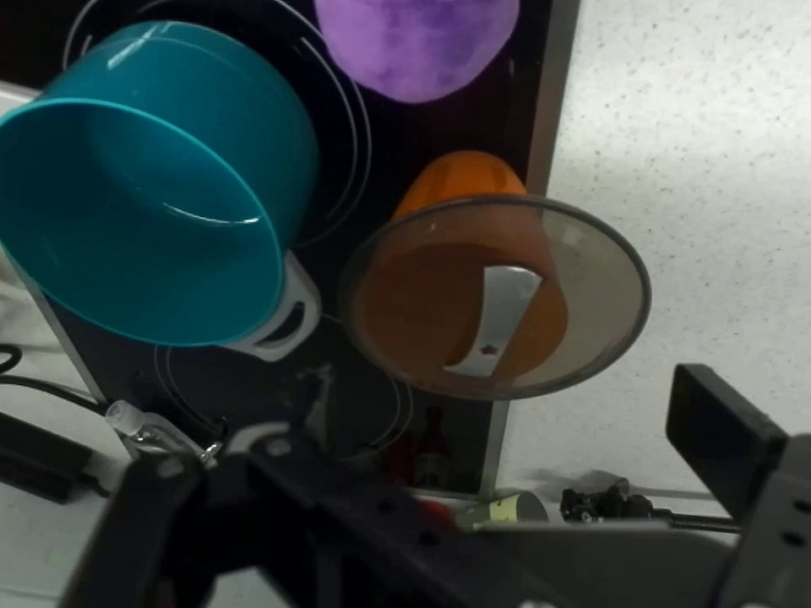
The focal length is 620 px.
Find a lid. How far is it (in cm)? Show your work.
Location: (496, 292)
Opposite edges: (340, 297), (650, 297)
Apparent size = 650 - 340 = 310 px
Real size: about 11.0 cm
Distance from the camera = focal length * real size / apparent size = 620 * 11.0 / 310 = 22.0 cm
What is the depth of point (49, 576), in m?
0.516
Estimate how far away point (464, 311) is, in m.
0.224
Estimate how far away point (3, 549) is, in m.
0.533
